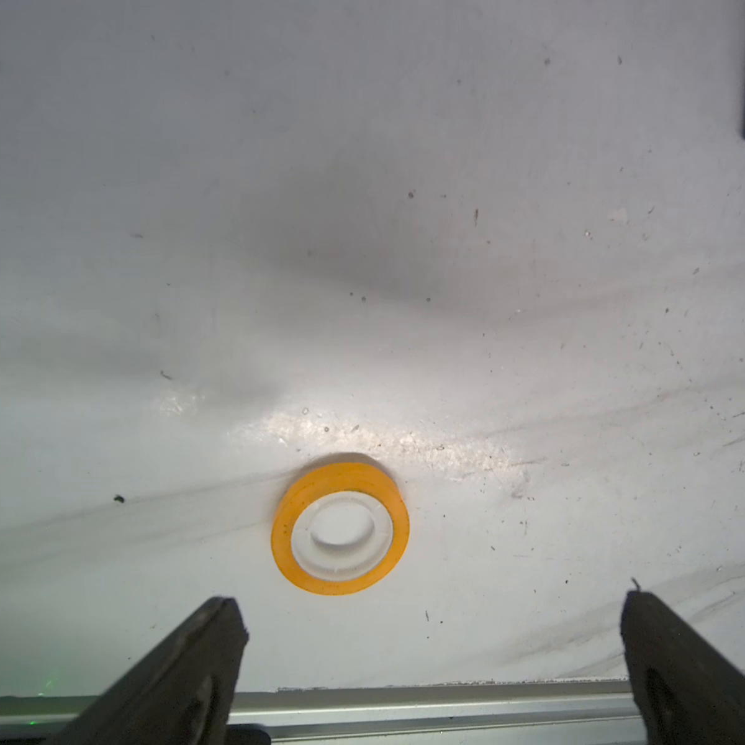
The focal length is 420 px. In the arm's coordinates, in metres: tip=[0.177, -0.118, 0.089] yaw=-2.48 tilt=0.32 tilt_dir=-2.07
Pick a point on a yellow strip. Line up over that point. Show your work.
Yellow strip: pixel (343, 477)
Spot straight below the gripper: (357, 442)
Gap right in the image ≈ -0.007 m
Gap up in the image ≈ -0.009 m
Image right, in the arm's axes = (cos(yaw), sin(yaw)) = (cos(-2.48), sin(-2.48)) = (-0.789, -0.614)
Image up, in the arm's axes = (-sin(yaw), cos(yaw)) = (0.614, -0.789)
Move = gap right × image right + gap up × image up = -0.007 × (-0.789, -0.614) + (-0.009) × (0.614, -0.789) = (0.000, 0.011) m
Target = tip + move = (0.177, -0.118) + (0.000, 0.011) = (0.177, -0.107) m
Distance to move = √(0.000² + 0.011²) = 0.011 m
Lined up before the move (within 0.02 m)? 0.011 < 0.02, so yes
